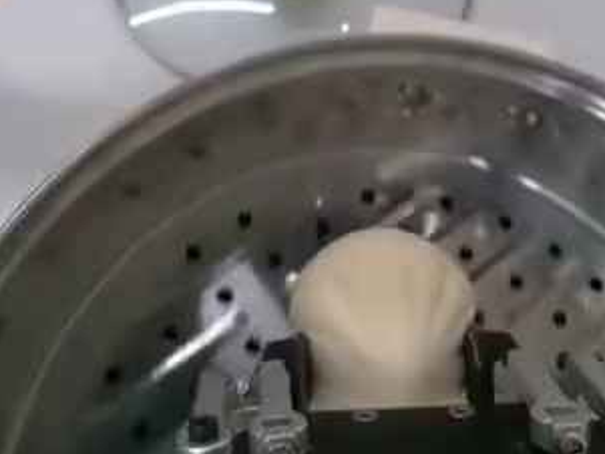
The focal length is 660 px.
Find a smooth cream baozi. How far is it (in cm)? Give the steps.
Position in the image: (380, 316)
Endpoints: (292, 321), (475, 313)
Apparent size = sqrt((475 - 292)**2 + (321 - 313)**2) = 183 px
Real size ~ 6.7 cm
Distance = focal length * real size / apparent size = 660 * 6.7 / 183 = 24.2 cm
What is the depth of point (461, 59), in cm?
25.4
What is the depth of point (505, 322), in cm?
27.4
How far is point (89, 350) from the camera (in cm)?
23.6
